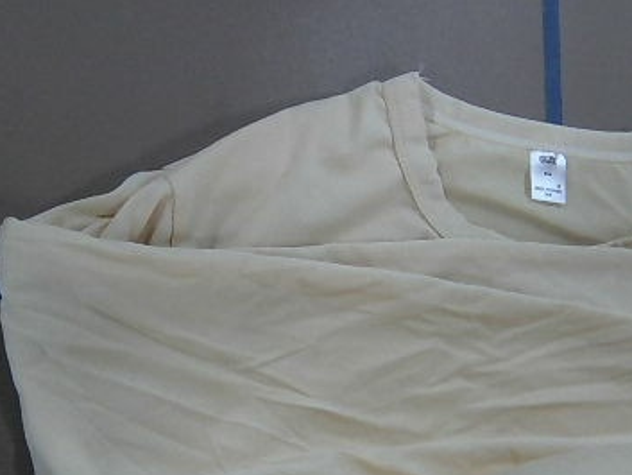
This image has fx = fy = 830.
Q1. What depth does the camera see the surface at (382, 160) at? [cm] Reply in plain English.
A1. The surface at (382, 160) has a depth from the camera of 39.2 centimeters.

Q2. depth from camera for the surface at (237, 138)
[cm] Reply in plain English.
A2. The z-distance from the camera to the surface at (237, 138) is 37.0 centimeters.

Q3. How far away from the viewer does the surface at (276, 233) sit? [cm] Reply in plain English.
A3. The depth of the surface at (276, 233) is 37.3 centimeters.

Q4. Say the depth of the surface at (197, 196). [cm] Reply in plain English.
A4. The surface at (197, 196) has a depth from the camera of 35.7 centimeters.

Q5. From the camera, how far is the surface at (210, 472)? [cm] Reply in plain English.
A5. The surface at (210, 472) sits 34.3 centimeters from the camera.

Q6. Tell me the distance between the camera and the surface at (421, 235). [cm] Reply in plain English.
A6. The surface at (421, 235) sits 39.4 centimeters from the camera.

